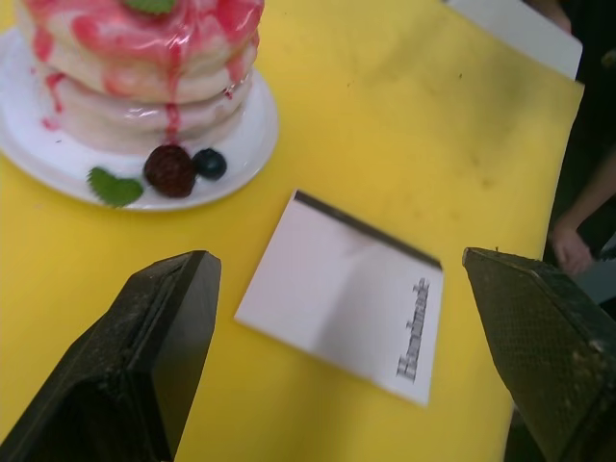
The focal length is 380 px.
**How far away does the spot at pixel <338, 394> sit from the point where this was shot?**
14.8 cm.

**Which of the two, the spot at pixel <364, 358> or the spot at pixel <475, 271>, is further from the camera?**
The spot at pixel <364, 358>.

**Report the depth value at the spot at pixel <204, 44>.**
13.5 cm.

